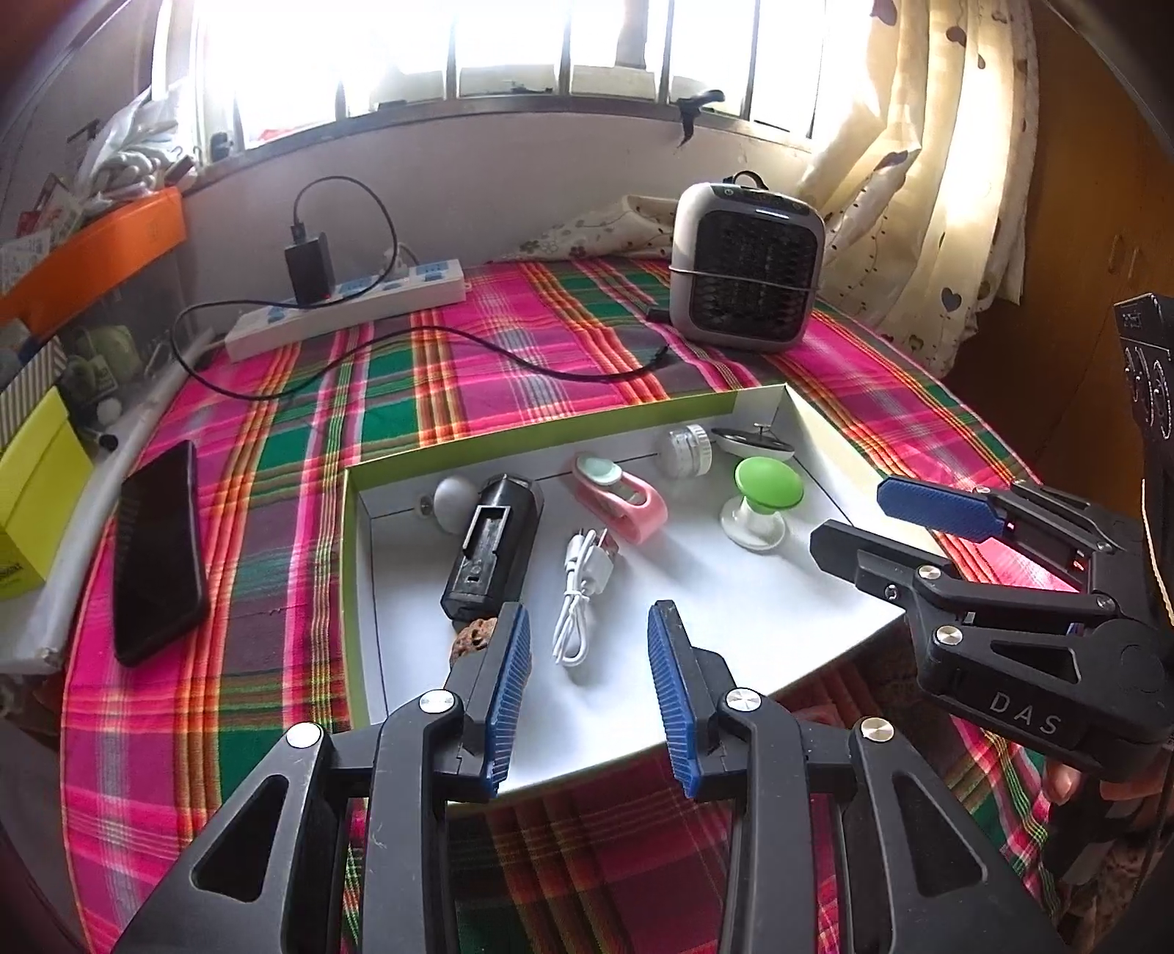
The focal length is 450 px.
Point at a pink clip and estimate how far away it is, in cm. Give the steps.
Location: (625, 501)
Edges: (573, 460), (658, 528)
Size in pixels = √((658 - 573)² + (528 - 460)²) = 109 px
True size ≈ 4.8 cm
Distance from the camera = focal length × true size / size in pixels = 450 × 4.8 / 109 = 19.8 cm
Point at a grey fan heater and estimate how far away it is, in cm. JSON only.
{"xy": [748, 249], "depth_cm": 27.7}
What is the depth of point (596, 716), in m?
0.15
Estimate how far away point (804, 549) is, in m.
0.20
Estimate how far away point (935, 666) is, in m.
0.07
